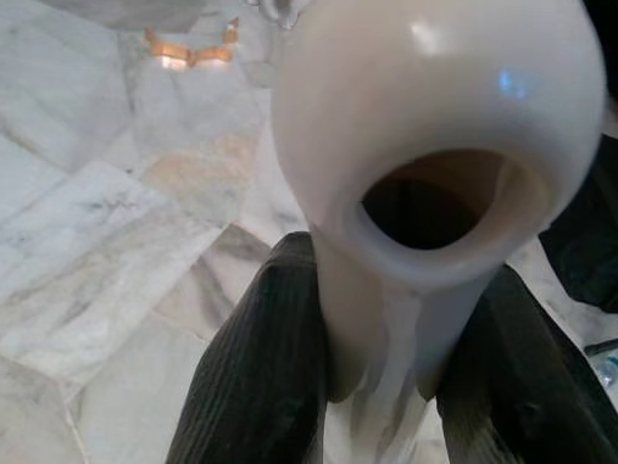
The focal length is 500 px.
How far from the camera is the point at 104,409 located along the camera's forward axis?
2.511ft

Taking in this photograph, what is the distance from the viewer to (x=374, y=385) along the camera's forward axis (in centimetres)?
7.3

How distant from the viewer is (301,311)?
6.8 cm

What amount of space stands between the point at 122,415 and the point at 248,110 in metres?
0.74

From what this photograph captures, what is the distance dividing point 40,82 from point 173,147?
318mm

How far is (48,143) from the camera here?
1.01 metres

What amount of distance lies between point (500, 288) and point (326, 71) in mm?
39

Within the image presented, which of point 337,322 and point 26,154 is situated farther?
point 26,154

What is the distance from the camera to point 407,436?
96 millimetres

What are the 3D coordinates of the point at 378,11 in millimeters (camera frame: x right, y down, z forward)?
(8, -25, 56)

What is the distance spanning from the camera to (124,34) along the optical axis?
125.3 centimetres

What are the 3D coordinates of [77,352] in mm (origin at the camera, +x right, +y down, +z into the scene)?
(-362, 189, 804)

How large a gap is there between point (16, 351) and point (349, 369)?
2.816 ft

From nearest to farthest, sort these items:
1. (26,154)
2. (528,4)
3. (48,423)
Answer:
(528,4), (48,423), (26,154)

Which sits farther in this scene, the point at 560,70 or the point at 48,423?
the point at 48,423

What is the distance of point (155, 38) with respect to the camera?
1.26 m

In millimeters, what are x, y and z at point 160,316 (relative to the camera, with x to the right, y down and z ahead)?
(-253, 144, 868)

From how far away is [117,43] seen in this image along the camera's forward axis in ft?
4.03

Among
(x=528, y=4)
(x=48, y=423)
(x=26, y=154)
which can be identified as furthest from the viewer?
(x=26, y=154)

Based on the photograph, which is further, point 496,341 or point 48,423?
point 48,423

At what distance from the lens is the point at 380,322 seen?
0.202 feet

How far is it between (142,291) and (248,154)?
1.319 feet

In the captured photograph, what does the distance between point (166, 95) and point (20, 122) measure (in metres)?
0.30
